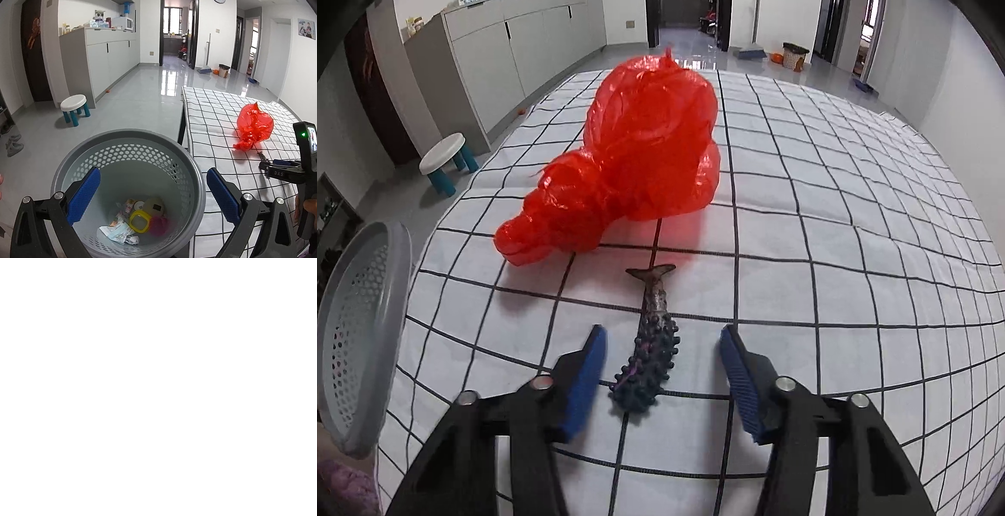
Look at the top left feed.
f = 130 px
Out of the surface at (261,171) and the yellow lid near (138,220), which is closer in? surface at (261,171)
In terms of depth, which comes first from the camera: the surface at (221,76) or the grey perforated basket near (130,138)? grey perforated basket near (130,138)
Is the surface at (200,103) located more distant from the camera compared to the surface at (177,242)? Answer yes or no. Yes
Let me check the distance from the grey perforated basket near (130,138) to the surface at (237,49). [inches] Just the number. 197.6
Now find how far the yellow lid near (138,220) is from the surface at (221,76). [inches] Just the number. 119.6
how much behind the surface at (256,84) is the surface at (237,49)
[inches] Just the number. 26.0
